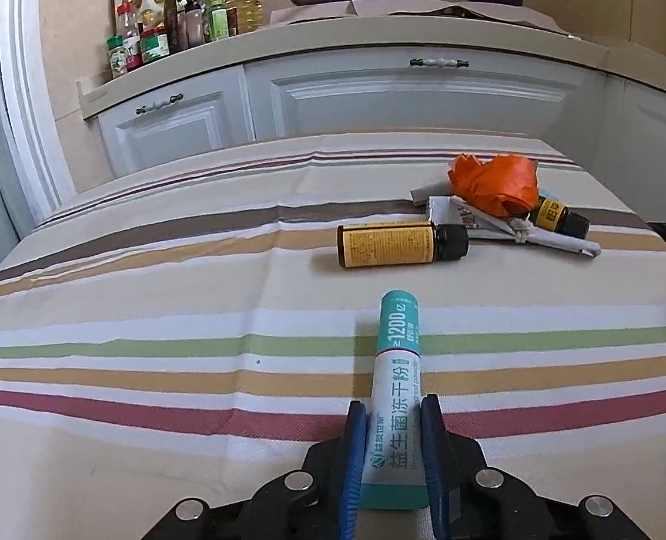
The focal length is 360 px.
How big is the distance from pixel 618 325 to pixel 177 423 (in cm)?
21.6

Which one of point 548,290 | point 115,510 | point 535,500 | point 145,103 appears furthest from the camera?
point 145,103

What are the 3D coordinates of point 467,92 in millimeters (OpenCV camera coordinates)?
(266, -393, 671)

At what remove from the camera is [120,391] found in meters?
0.15

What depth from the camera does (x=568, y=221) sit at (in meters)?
0.20

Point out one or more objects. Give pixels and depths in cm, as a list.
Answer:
- crumpled orange plastic bag (497, 184): 18.4 cm
- slim cylindrical teal-and-white tube (397, 392): 11.6 cm
- table (153, 339): 17.8 cm
- squat amber bottle (402, 245): 19.0 cm
- creased silvery wrapper (505, 228): 20.2 cm

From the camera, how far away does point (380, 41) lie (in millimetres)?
611

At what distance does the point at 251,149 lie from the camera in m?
0.45

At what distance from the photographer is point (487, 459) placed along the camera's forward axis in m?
0.10

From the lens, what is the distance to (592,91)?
0.61 meters

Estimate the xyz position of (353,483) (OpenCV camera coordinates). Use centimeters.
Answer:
(0.3, 5.0, 7.5)

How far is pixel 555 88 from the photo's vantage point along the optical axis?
2.068 ft

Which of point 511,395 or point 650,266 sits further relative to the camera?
point 650,266

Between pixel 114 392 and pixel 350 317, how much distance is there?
0.418 ft

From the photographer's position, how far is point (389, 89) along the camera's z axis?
2.240 ft

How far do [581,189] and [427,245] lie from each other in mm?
209

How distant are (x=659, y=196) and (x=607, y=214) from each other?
1.643 ft

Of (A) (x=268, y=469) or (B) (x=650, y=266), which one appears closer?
(A) (x=268, y=469)
